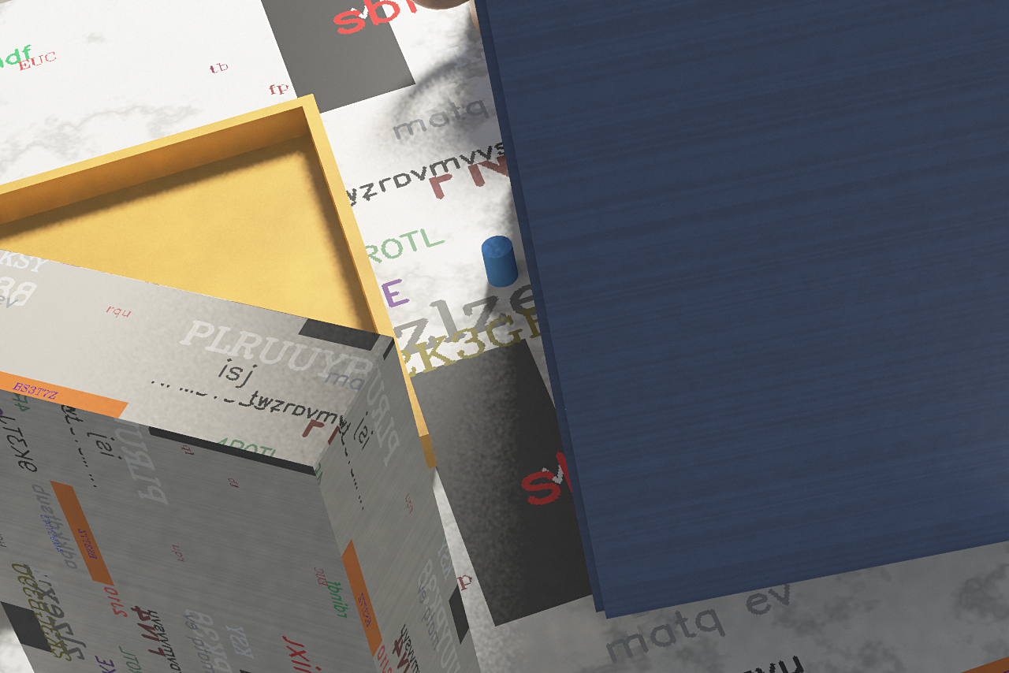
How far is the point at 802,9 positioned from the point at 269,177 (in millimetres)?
459

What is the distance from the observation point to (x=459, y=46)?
1.25 meters

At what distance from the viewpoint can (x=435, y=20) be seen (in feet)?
4.17

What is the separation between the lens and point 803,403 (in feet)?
3.04

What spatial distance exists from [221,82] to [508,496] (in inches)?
12.47

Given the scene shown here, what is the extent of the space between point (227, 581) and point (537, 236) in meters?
0.16

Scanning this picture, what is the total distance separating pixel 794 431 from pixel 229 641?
8.64 inches

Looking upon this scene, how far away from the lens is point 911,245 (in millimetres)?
875

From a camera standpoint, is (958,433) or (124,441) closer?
(124,441)

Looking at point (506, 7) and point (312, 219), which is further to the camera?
point (312, 219)

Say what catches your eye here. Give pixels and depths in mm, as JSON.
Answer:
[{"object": "cap", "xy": [499, 261], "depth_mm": 1123}]

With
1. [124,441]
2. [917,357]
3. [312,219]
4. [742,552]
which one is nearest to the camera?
[124,441]

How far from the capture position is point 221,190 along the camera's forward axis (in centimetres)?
120.2

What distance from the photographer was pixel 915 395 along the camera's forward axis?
3.054ft

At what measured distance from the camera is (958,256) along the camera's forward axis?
34.71 inches

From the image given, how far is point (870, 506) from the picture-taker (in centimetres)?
97.4

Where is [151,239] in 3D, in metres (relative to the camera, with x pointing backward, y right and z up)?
(-1.186, -0.164, 0.045)

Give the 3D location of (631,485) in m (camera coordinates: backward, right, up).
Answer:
(-0.947, 0.047, -0.056)
